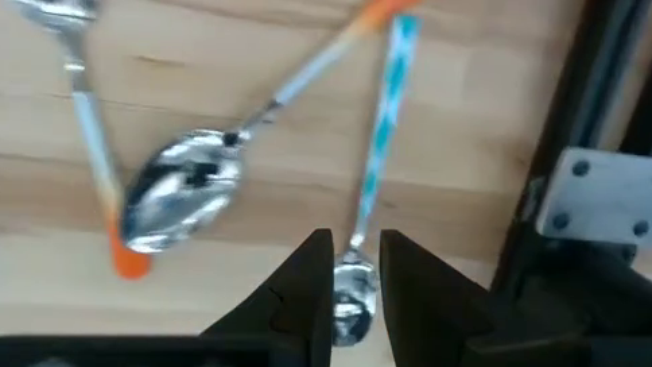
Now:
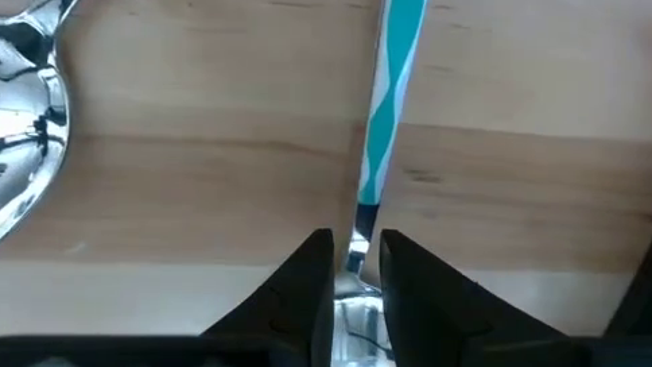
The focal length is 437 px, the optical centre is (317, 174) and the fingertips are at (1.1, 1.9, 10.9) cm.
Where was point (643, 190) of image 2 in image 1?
[493, 216]
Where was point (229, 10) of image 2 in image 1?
[310, 129]
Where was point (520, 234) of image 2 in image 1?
[435, 236]
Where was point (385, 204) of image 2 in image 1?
[370, 218]
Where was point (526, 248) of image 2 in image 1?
[437, 245]
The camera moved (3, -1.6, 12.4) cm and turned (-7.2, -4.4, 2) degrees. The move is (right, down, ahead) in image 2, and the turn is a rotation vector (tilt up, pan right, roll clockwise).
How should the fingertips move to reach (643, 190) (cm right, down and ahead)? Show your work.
Same point in image 1: (493, 216)
Lens distortion: small
With the camera's turn undone = (493, 216) rotated by (7.2, 4.4, -2) degrees = (533, 154)
Parallax in x = 533 - 643 = -110 px
Pixels from centre = 533 - 317 = 216 px
Depth = (focal length × move right - pixels from centre × move ahead) / parallax = (437 × 3 - 216 × 12.4) / (-110) = (1311 - 2678.4) / (-110) = -1367.4 / (-110) = 12.4 cm
Right of the camera ≈ 9.4 cm
Down from the camera ≈ 0.5 cm
From the fingertips = (right, down, depth) - fingertips = (9.4, 0.5, 12.4) - (1.1, 1.9, 10.9) = (8.3, -1.4, 1.5) cm
Between the fingers? no
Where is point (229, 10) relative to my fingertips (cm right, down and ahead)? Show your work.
Same point in image 1: (310, 129)
Lens distortion: small
With the camera's turn undone = (310, 129) rotated by (7.2, 4.4, -2) degrees = (341, 72)
Parallax in x = 341 - 229 = 112 px
Pixels from centre = 341 - 317 = 24 px
Depth = (focal length × move right - pixels from centre × move ahead) / parallax = (437 × 3 - 24 × 12.4) / 112 = (1311 - 297.6) / 112 = 1013.4 / 112 = 9.0 cm
Right of the camera = (x - centre x) × depth / focal length = (229 - 317) × 9.0 / 437 = -1.8 cm
Down from the camera = (y - centre y) × depth / focal length = (10 - 174) × 9.0 / 437 = -3.4 cm
From the fingertips = (right, down, depth) - fingertips = (-1.8, -3.4, 9.0) - (1.1, 1.9, 10.9) = (-2.9, -5.3, -1.9) cm
Between the fingers? no
